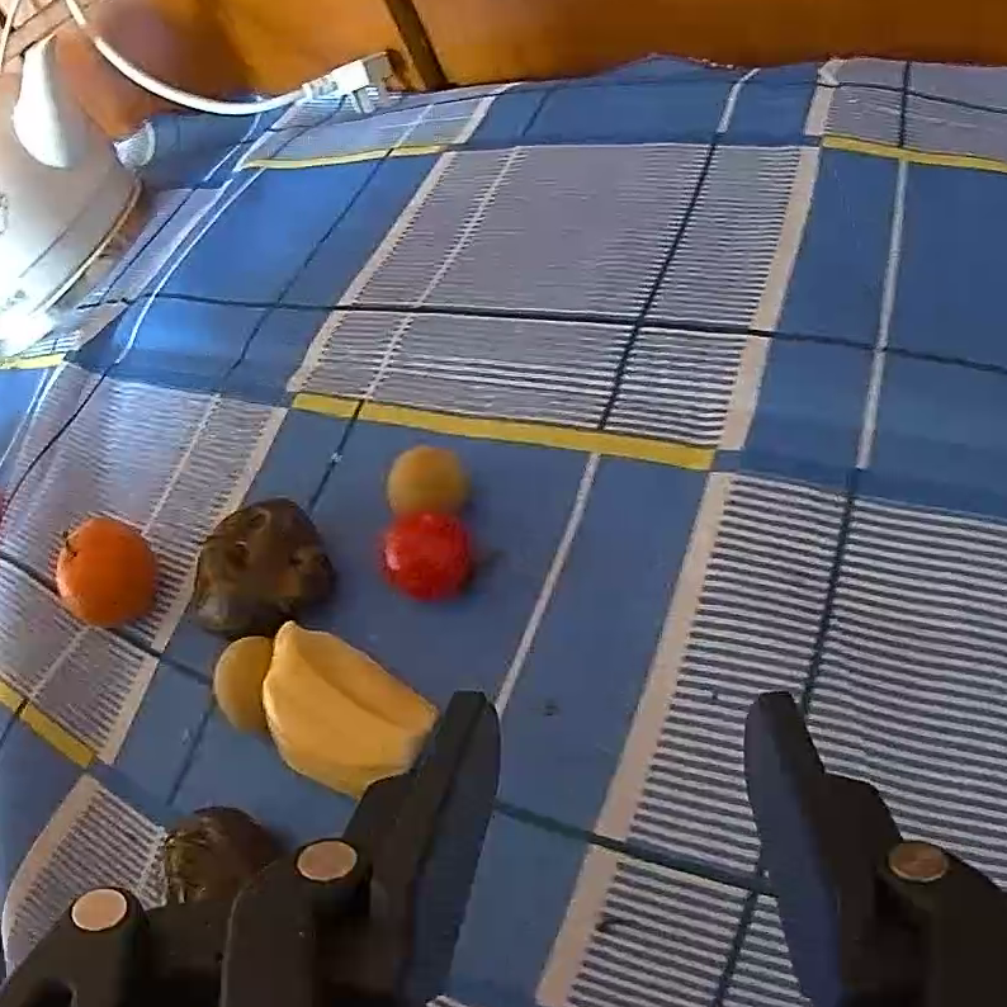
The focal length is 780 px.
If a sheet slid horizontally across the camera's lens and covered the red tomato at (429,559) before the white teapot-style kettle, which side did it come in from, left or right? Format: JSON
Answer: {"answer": "right"}
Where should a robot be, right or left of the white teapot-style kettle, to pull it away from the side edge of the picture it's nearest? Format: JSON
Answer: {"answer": "right"}
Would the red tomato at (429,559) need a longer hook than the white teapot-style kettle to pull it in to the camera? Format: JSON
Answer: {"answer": "no"}
